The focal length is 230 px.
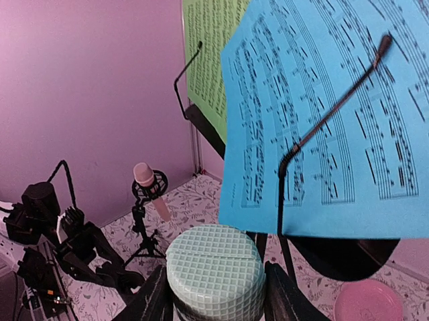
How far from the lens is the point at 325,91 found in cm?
12.9

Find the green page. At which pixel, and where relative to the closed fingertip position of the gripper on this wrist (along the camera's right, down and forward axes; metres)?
[214,54], offset (-0.003, -0.200, 0.206)

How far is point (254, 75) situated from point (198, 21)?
208 millimetres

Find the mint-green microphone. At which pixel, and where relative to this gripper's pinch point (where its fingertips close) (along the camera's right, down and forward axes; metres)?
(215,263), offset (-0.001, -0.014, -0.015)

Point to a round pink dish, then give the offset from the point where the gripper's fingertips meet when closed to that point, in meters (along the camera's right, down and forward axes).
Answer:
[370,302], offset (0.392, 0.313, 0.312)

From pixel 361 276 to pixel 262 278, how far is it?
7.7 cm

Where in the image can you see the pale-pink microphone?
(146,180)

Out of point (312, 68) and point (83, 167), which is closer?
point (312, 68)

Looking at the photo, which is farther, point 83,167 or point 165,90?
point 165,90

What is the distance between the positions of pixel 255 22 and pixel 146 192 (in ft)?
1.54

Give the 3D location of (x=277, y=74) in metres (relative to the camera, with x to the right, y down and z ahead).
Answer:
(0.050, -0.068, 0.171)

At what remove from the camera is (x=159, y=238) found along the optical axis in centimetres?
68.5

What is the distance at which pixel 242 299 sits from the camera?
69 millimetres

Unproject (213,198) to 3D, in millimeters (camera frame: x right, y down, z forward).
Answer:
(-7, 149, 859)

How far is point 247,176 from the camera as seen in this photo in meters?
0.20

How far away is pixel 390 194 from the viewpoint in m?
0.09

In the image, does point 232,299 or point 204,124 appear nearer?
point 232,299

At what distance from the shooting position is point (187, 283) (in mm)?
71

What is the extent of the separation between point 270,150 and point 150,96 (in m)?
0.71

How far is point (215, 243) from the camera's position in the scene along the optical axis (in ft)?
0.28

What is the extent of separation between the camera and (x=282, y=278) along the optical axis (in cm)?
7.5
